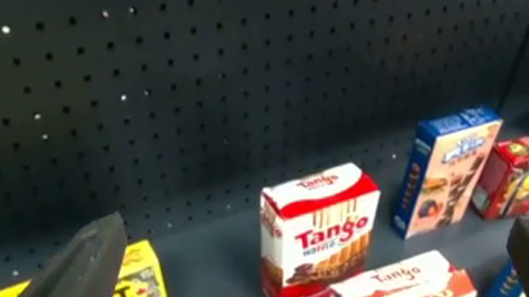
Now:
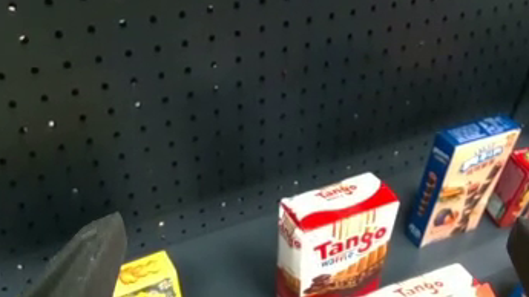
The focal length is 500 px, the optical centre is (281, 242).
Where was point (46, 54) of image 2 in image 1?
[28, 45]
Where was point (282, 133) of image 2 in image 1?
[267, 126]
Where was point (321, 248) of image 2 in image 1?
[302, 237]
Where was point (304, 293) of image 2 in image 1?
[287, 282]
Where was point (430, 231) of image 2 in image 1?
[414, 223]
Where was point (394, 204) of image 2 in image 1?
[375, 193]
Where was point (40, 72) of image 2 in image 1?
[22, 63]
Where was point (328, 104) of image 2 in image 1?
[313, 97]
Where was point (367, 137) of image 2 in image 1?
[352, 130]
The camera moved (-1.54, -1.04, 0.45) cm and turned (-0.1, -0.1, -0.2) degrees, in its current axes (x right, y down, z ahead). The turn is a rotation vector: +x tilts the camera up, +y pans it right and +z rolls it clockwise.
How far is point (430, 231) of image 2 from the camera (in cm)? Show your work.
Match in image 1: (414, 223)
Lens distortion: small
Corrected for the turn = (414, 223) rotated by (0.1, 0.1, 0.2) degrees = (415, 223)
Disparity in x = 415 - 430 = -15 px
Pixels from centre = 415 - 281 = 134 px
Depth = (focal length * move right - pixels from centre * move ahead) / disparity = (500 * (-1.54) - 134 * 0.45) / (-15) = (-770 - 60.3) / (-15) = -830.3 / (-15) = 55.4 cm
